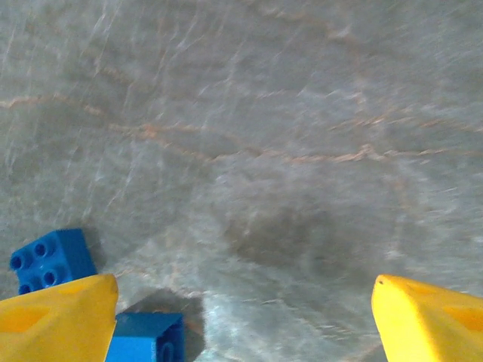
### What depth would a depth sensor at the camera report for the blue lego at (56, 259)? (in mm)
158

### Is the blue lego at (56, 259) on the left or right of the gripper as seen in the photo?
left

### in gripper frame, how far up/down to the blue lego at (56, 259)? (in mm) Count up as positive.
-36

